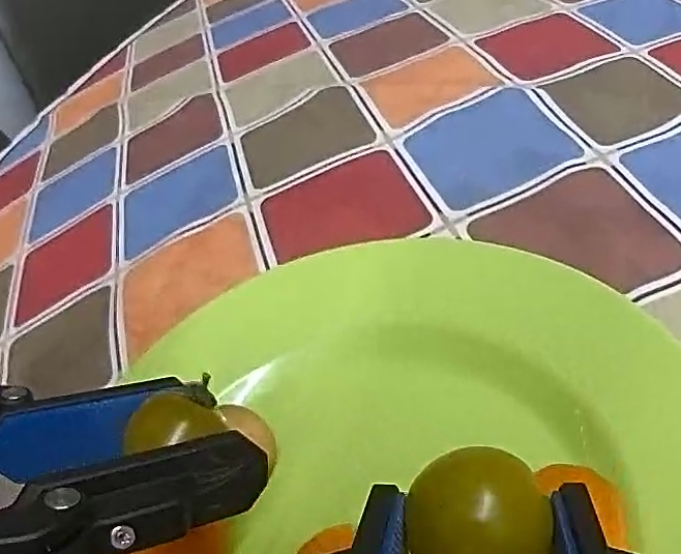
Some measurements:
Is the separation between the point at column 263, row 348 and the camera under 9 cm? No.
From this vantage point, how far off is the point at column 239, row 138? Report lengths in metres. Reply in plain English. The camera sees the point at column 239, row 138 at a depth of 0.365 m.
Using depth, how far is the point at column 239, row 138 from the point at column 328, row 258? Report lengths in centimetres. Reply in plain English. The segment joining the point at column 239, row 138 and the point at column 328, row 258 has a length of 16.1 cm.
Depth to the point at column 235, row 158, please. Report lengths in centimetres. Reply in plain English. From the viewpoint of this photo, the point at column 235, row 158 is 35.0 cm away.
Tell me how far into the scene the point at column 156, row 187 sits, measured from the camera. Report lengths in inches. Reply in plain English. The camera sees the point at column 156, row 187 at a depth of 14.1 in.
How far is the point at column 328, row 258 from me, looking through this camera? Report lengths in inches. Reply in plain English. The distance between the lens and the point at column 328, row 258 is 9.2 in.
